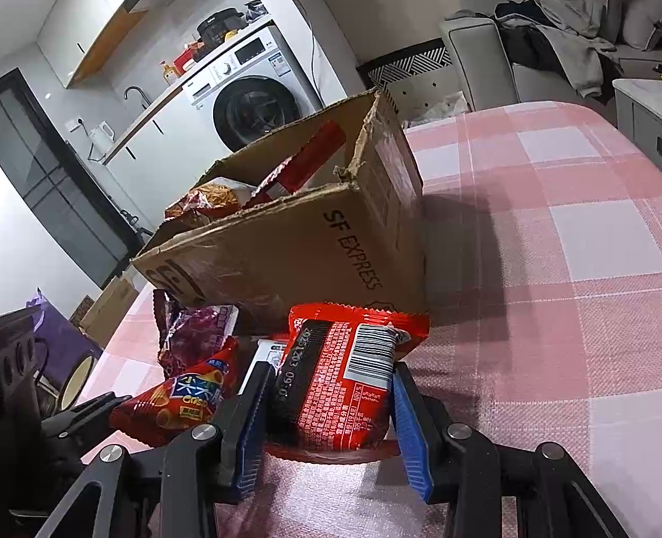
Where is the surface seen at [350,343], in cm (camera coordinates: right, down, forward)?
(0.7, 2.8, 12.0)

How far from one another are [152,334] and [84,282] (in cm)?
163.7

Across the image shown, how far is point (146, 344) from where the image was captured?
0.370m

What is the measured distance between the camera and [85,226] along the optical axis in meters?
2.144

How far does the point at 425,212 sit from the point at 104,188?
116.36 inches

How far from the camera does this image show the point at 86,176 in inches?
83.51

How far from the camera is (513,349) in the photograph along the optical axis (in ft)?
0.531

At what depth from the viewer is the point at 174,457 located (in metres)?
0.062

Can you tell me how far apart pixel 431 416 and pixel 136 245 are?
10.101ft

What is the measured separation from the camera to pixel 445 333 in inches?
7.61

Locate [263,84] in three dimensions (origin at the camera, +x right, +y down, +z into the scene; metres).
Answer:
(-0.352, -0.976, 1.476)

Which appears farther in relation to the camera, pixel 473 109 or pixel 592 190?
pixel 473 109

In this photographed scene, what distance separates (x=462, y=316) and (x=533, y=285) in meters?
0.054

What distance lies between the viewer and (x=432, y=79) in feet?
5.682

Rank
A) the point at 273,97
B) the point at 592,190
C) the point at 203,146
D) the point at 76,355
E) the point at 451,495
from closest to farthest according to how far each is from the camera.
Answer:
the point at 451,495 < the point at 592,190 < the point at 76,355 < the point at 273,97 < the point at 203,146

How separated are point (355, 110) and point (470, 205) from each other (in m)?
0.135

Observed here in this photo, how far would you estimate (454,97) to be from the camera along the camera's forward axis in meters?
1.739

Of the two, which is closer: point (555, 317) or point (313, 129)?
point (555, 317)

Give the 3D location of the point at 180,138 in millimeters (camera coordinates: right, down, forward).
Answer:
(-1029, -918, 1930)

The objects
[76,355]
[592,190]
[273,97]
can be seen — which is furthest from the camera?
[273,97]

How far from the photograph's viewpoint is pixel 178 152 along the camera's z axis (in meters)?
2.024

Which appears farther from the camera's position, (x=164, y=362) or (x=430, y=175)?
(x=430, y=175)

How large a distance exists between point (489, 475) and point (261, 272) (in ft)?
0.561
